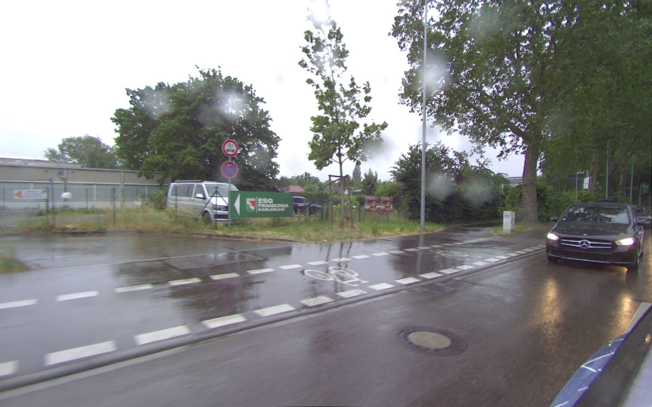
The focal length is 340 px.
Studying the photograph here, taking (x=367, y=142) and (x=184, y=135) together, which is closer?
(x=367, y=142)

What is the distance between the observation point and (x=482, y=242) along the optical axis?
11.6 meters

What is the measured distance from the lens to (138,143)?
147 ft

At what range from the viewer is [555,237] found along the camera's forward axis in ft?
28.9

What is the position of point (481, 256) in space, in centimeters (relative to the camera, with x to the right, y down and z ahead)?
(414, 144, 875)

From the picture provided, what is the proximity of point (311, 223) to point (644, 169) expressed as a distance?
7645 centimetres

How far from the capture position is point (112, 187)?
35.0 m

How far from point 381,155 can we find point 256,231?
5.37m

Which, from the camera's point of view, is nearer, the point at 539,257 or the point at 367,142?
the point at 539,257

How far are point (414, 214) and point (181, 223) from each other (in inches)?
531

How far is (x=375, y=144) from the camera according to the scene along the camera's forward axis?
40.5ft

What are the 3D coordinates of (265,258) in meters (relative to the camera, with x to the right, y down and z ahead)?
(-2.23, 2.25, 13.32)

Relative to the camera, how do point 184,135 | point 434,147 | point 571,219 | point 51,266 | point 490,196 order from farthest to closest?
point 184,135 → point 490,196 → point 434,147 → point 571,219 → point 51,266

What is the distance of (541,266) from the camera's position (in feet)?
26.1

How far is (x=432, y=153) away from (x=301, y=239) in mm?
12720

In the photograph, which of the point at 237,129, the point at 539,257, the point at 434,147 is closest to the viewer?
the point at 539,257

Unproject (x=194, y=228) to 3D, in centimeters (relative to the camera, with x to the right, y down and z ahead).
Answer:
(-466, 101, 1234)

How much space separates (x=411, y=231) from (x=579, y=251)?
6.14m

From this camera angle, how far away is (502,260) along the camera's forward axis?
8.48m

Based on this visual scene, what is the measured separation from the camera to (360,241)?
10829mm

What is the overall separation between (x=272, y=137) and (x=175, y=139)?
1223 cm

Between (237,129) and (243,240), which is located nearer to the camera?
(243,240)

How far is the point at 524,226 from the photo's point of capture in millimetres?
17533
